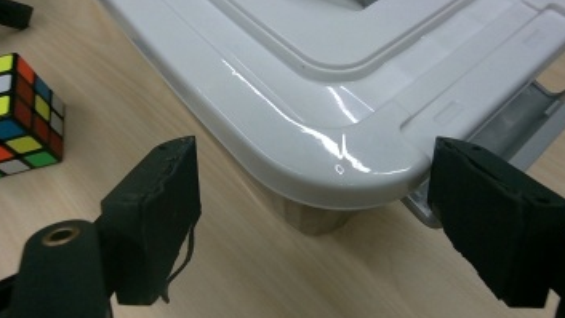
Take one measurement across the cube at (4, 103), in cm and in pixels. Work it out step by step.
Real size: about 8.1 cm
Endpoints: (4, 55), (4, 174)
Size in the image = 174 - 55 = 119 px
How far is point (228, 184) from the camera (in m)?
0.24
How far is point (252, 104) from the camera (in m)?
0.11
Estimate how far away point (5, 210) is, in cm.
23.0
